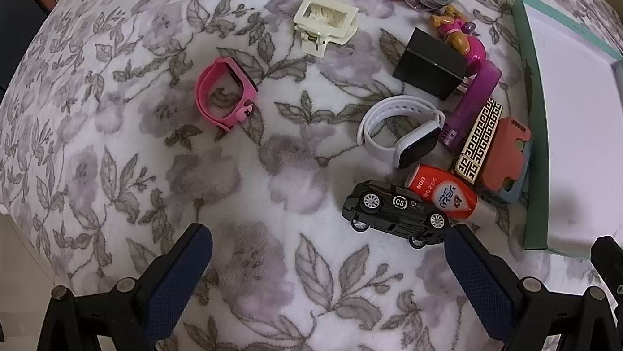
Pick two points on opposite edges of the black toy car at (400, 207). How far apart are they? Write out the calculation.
True size: about 3.1 cm
Endpoints: (393, 235), (406, 189)
Apparent size = sqrt((406 - 393)^2 + (235 - 189)^2) = 48 px
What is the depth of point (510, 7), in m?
0.261
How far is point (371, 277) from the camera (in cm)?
17.4
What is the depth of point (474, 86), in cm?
18.8
